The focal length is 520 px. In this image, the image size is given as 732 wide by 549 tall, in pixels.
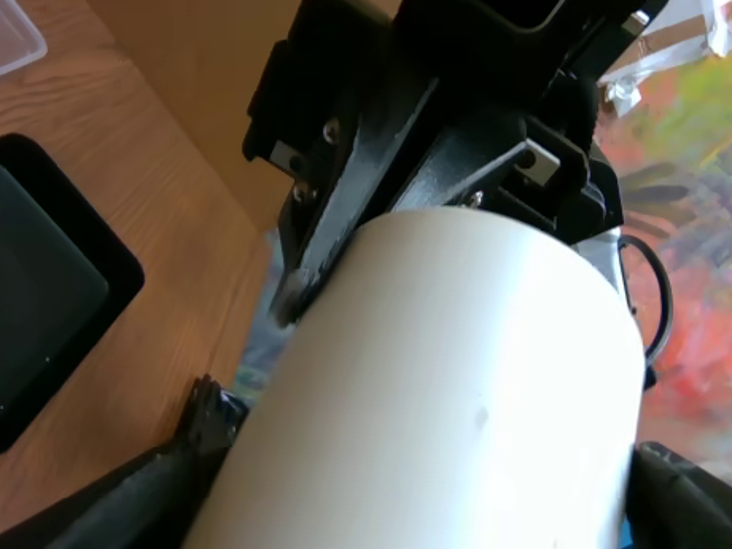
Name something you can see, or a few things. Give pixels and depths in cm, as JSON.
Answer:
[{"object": "cup", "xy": [446, 404], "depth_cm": 6.7}]

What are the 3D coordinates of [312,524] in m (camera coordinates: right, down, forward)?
(-0.006, 0.029, 0.061)

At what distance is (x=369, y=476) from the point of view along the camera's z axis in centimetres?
6.2

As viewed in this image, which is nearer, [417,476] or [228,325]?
[417,476]

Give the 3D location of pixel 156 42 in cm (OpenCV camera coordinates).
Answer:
(-31.0, -34.7, 80.1)

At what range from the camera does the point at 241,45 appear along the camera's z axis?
0.79m

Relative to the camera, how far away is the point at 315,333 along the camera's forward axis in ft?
0.28

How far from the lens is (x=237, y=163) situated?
35.23 inches

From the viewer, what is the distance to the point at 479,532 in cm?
5.9

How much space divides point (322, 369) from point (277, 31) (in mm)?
805

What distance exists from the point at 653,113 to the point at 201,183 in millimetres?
811

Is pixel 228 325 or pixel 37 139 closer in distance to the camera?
pixel 37 139

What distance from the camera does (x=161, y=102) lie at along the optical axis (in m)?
0.84

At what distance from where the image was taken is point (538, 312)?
0.256 ft

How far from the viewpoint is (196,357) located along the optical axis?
667 mm

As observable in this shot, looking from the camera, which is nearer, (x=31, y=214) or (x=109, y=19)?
(x=31, y=214)

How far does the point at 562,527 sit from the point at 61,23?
0.84 m

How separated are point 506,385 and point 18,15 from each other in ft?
1.95
